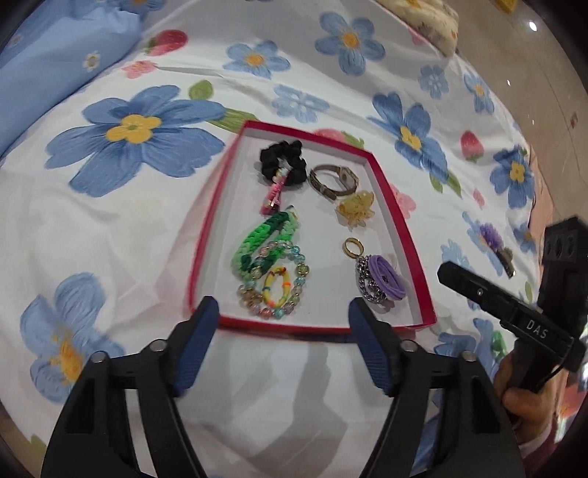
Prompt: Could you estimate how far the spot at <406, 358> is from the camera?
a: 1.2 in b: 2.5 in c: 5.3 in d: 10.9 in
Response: b

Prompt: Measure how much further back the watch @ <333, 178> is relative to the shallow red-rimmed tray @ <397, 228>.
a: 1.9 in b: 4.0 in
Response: a

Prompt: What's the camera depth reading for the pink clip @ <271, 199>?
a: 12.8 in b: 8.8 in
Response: b

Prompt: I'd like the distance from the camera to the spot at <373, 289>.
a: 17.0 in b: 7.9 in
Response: b

